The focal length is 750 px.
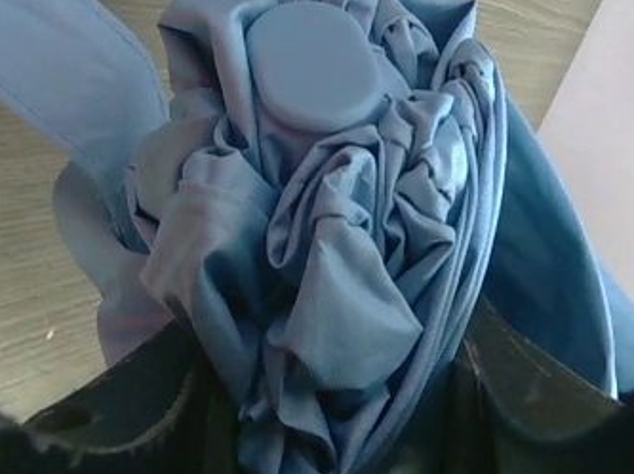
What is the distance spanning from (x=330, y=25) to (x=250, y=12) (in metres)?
0.012

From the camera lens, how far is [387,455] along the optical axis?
0.359ft

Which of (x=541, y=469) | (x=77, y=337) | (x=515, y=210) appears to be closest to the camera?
(x=541, y=469)

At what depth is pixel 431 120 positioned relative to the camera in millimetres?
106

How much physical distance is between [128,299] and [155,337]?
0.030m

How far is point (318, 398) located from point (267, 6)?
5.8 cm

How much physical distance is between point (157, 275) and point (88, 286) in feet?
0.573

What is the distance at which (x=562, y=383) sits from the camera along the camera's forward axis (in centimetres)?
8.4

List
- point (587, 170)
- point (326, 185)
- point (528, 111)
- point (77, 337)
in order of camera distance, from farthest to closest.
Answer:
1. point (587, 170)
2. point (528, 111)
3. point (77, 337)
4. point (326, 185)

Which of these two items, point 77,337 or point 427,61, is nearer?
point 427,61

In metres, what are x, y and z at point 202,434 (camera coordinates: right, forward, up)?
(-0.013, 0.090, -0.023)

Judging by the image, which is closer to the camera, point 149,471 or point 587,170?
point 149,471

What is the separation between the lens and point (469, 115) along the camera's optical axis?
4.39 inches

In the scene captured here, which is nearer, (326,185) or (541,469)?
(541,469)

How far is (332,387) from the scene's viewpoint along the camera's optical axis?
10.1 cm

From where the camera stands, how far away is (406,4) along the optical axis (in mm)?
123

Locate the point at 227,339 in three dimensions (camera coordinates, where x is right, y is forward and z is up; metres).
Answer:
(-0.012, 0.101, -0.013)

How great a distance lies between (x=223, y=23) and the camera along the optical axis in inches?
4.16

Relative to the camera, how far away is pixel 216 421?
0.097 metres

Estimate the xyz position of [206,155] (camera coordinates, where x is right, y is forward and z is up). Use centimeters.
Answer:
(-1.5, 10.5, 1.1)

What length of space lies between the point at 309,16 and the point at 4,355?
192 mm

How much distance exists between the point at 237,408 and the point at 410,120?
0.048 m

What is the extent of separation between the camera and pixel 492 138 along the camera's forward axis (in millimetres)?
114
